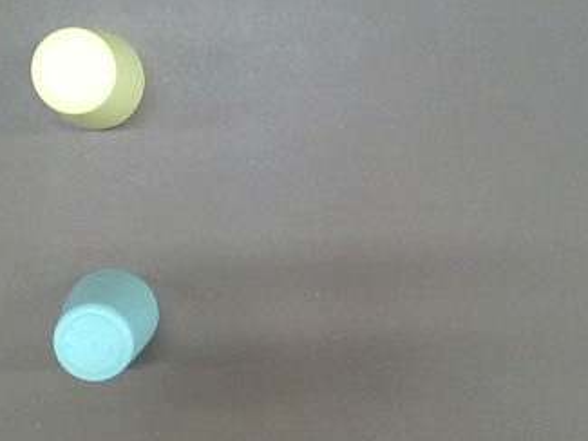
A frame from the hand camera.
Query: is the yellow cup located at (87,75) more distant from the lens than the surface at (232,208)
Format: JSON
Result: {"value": false}
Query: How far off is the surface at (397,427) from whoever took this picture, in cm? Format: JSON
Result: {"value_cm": 58.7}
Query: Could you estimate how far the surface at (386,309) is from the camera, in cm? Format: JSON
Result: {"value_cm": 57.3}
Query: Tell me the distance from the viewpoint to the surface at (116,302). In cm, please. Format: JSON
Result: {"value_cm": 48.8}
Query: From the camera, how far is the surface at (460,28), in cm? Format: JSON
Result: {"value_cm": 55.1}
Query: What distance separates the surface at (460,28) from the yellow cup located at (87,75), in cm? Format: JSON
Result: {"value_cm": 28.5}
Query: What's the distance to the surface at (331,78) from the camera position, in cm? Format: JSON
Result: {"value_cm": 54.7}
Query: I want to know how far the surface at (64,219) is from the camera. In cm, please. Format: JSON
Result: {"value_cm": 54.3}
